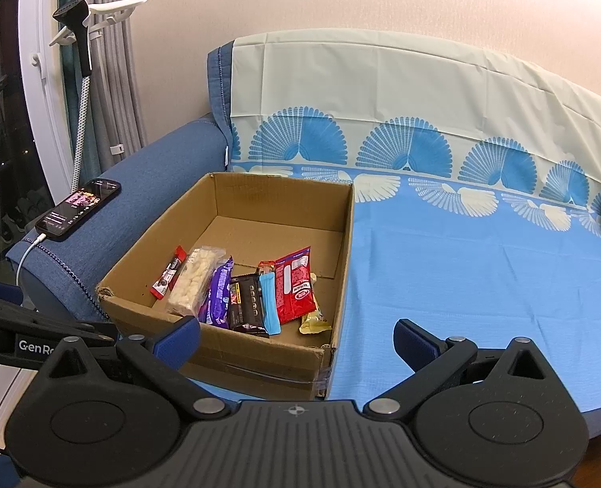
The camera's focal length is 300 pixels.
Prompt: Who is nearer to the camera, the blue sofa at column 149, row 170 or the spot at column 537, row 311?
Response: the spot at column 537, row 311

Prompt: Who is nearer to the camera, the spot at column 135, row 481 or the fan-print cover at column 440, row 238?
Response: the spot at column 135, row 481

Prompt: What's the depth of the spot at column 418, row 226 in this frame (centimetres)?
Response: around 62.2 centimetres

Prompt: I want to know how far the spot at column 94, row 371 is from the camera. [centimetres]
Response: around 6.1 centimetres

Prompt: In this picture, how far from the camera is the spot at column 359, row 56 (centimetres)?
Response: around 66.1 centimetres

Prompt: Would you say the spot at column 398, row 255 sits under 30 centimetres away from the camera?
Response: nope

